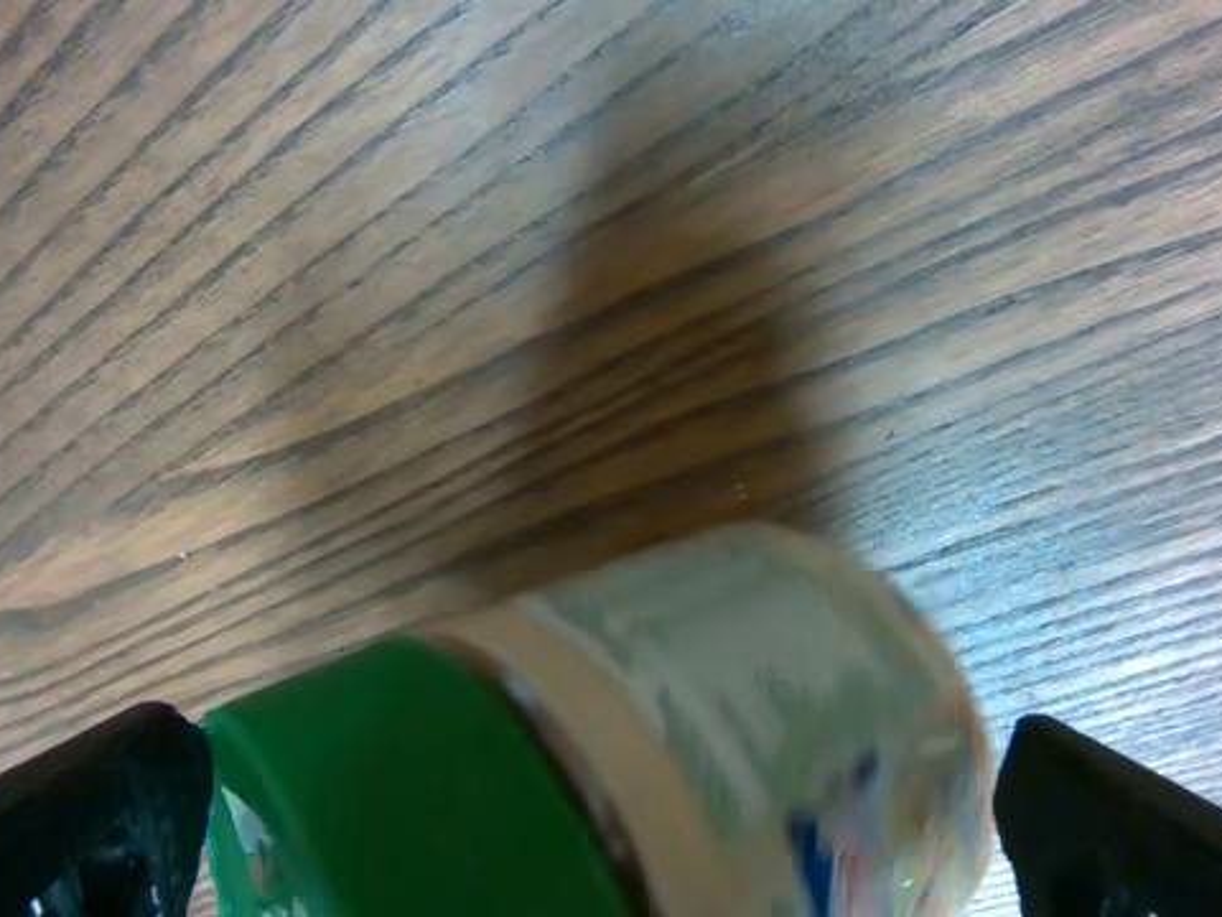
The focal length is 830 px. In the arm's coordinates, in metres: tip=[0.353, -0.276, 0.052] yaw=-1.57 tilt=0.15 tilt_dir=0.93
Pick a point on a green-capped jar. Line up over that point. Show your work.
Green-capped jar: at (614, 727)
Where the gripper would land: (583, 753)
Gap right in the image ≈ 0.004 m
Gap up in the image ≈ 0.006 m
Image right, in the arm's axes = (cos(yaw), sin(yaw)) = (cos(-1.57), sin(-1.57)) = (0.001, -1.000)
Image up, in the arm's axes = (-sin(yaw), cos(yaw)) = (1.000, 0.001)
Move = gap right × image right + gap up × image up = 0.004 × (0.001, -1.000) + 0.006 × (1.000, 0.001) = (0.006, -0.004) m
Target = tip + move = (0.353, -0.276) + (0.006, -0.004) = (0.359, -0.280) m
Length of the move = √(0.006² + (-0.004)²) = 0.007 m
Already lined up (within 0.02 m)? 0.007 < 0.02, so yes
